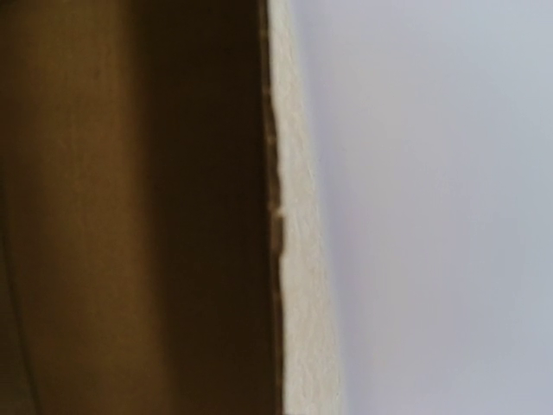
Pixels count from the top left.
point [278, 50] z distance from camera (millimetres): 461
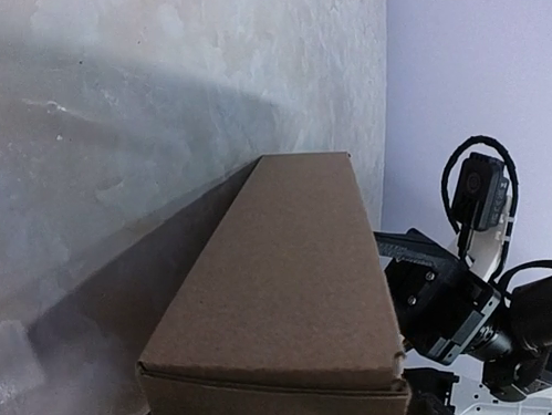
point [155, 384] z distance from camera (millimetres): 67
